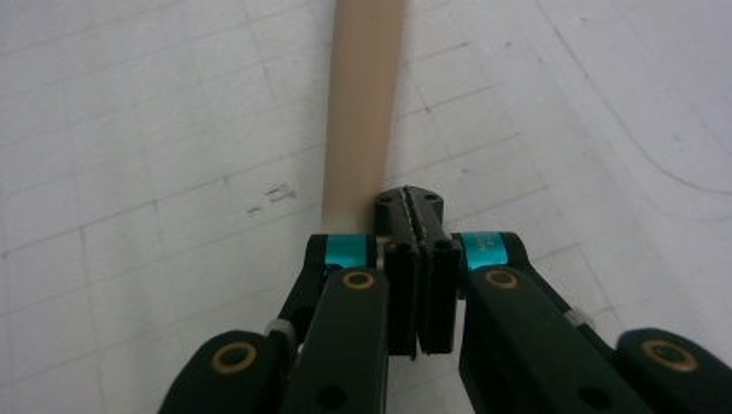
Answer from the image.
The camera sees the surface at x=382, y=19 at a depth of 11.4 cm.
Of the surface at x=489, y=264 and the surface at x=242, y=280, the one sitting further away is the surface at x=242, y=280.
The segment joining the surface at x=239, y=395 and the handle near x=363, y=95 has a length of 9.6 cm.
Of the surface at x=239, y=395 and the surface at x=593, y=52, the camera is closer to the surface at x=239, y=395.
